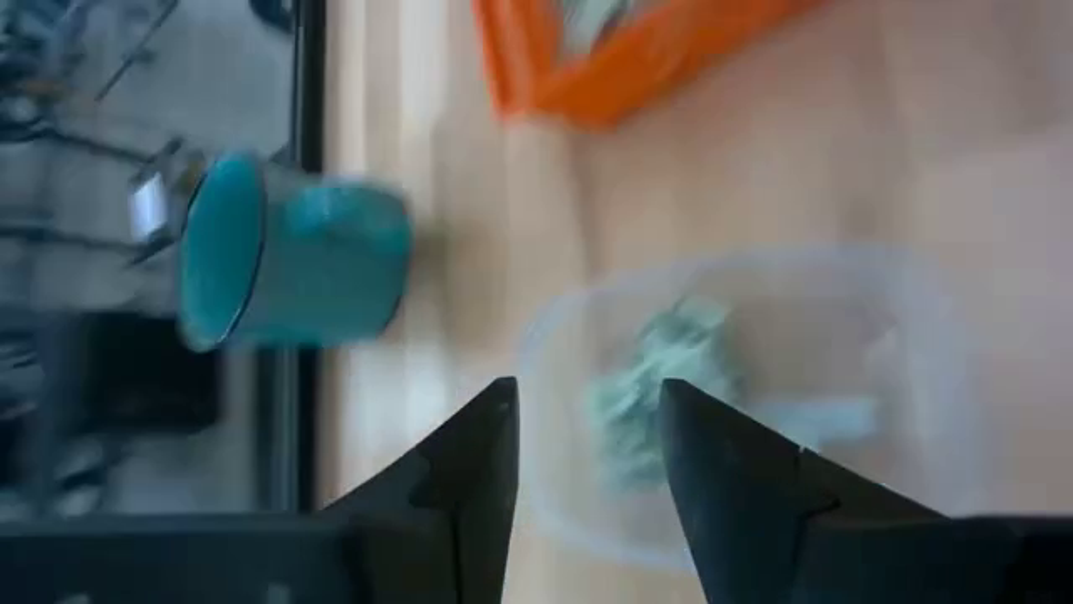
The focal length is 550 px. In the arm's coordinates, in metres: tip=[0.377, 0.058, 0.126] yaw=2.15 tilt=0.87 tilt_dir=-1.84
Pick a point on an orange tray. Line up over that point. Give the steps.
Orange tray: at (590, 89)
Going straight down, the gripper lands at: (769, 424)
Gap right in the picture ≈ -0.043 m
Gap up in the picture ≈ 0.134 m
Picture right, in the arm's axes = (cos(yaw), sin(yaw)) = (cos(2.15), sin(2.15)) = (-0.547, 0.837)
Picture up, in the arm's axes = (-sin(yaw), cos(yaw)) = (-0.837, -0.547)
Move = gap right × picture right + gap up × picture up = -0.043 × (-0.547, 0.837) + 0.134 × (-0.837, -0.547) = (-0.089, -0.109) m
Target = tip + move = (0.377, 0.058) + (-0.089, -0.109) = (0.288, -0.051) m
Distance to move = √((-0.089)² + (-0.109)²) = 0.141 m
Lined up before the move (within 0.02 m)? 0.141 ≥ 0.02, so no
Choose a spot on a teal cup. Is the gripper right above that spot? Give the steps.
Teal cup: at (295, 245)
Going straight down, the gripper lands at: (769, 424)
Gap right in the picture ≈ -0.198 m
Gap up in the picture ≈ 0.091 m
Picture right, in the arm's axes = (cos(yaw), sin(yaw)) = (cos(2.15), sin(2.15)) = (-0.547, 0.837)
Picture up, in the arm's axes = (-sin(yaw), cos(yaw)) = (-0.837, -0.547)
Move = gap right × picture right + gap up × picture up = -0.198 × (-0.547, 0.837) + 0.091 × (-0.837, -0.547) = (0.032, -0.216) m
Target = tip + move = (0.377, 0.058) + (0.032, -0.216) = (0.409, -0.158) m
Distance to move = √(0.032² + (-0.216)²) = 0.218 m
Lined up (within 0.02 m)? 0.218 ≥ 0.02, so no
